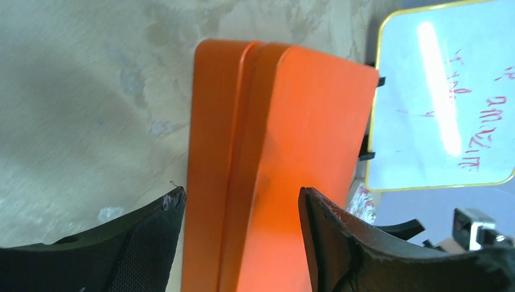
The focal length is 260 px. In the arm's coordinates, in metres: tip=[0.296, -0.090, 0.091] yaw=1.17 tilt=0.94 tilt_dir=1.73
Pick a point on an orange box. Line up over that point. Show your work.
Orange box: pixel (283, 97)
Spot straight below the gripper: (169, 154)
Gap right in the picture ≈ 0.037 m
Gap up in the picture ≈ 0.048 m
Picture right, in the arm's axes = (cos(yaw), sin(yaw)) = (cos(1.17), sin(1.17)) = (0.390, 0.921)
Picture up, in the arm's axes = (-sin(yaw), cos(yaw)) = (-0.921, 0.390)
Move = gap right × picture right + gap up × picture up = 0.037 × (0.390, 0.921) + 0.048 × (-0.921, 0.390) = (-0.030, 0.053) m
Goal = tip + move = (0.296, -0.090) + (-0.030, 0.053) = (0.266, -0.037) m
Distance to move = √((-0.030)² + 0.053²) = 0.061 m
Lined up already (within 0.02 m)? 0.061 ≥ 0.02, so no
